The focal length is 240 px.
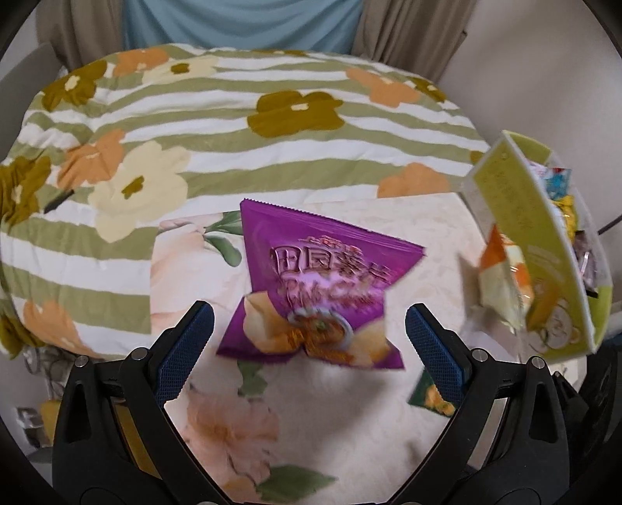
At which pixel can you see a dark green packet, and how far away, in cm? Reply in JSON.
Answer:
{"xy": [429, 396], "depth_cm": 16.3}

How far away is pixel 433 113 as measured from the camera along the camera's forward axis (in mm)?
747

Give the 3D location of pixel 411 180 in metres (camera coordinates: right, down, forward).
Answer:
(0.253, -0.145, 0.554)

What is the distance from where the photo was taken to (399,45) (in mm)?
943

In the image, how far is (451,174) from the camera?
23.98 inches

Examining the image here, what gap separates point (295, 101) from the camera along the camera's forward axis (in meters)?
0.59

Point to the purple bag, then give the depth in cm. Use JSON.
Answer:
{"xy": [317, 294], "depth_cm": 11.6}

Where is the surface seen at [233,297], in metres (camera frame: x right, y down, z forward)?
(-0.064, 0.049, 0.187)

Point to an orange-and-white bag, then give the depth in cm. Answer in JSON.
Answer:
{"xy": [502, 283], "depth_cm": 16.9}

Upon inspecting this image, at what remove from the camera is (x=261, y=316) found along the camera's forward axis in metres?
0.14

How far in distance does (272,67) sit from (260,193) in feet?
1.79

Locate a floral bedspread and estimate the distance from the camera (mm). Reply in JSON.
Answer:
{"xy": [217, 128], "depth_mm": 518}

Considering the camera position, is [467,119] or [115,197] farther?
[467,119]

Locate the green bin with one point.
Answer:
(532, 249)

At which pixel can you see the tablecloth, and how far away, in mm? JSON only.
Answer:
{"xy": [331, 419], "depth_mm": 152}

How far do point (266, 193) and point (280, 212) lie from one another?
30.1cm

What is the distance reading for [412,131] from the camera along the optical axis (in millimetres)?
669

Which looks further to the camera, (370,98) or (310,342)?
(370,98)

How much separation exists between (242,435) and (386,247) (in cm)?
18.3

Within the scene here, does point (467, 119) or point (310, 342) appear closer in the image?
point (310, 342)

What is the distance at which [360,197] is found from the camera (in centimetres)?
49.0

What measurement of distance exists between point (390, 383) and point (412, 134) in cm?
71.0

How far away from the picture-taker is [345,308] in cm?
11.4
